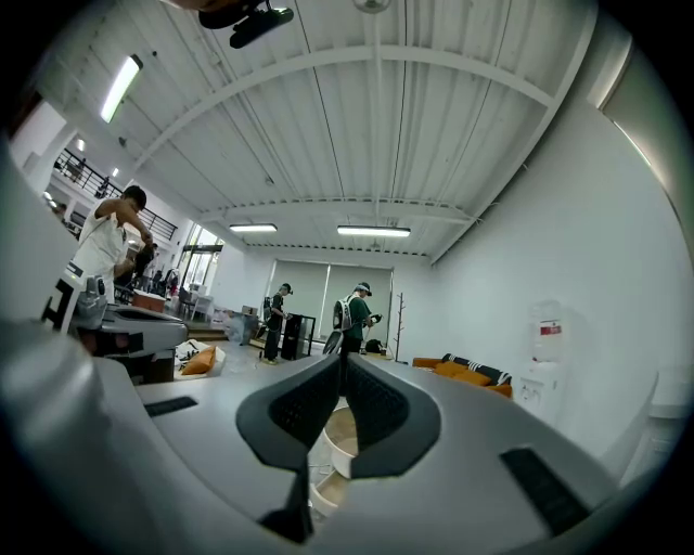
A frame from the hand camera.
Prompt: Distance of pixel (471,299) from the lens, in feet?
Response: 7.1

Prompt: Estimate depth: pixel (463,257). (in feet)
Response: 8.2

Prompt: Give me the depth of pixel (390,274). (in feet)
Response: 13.4

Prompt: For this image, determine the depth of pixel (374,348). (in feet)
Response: 11.5

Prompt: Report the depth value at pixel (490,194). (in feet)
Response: 4.9

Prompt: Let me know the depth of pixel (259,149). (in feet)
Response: 5.2

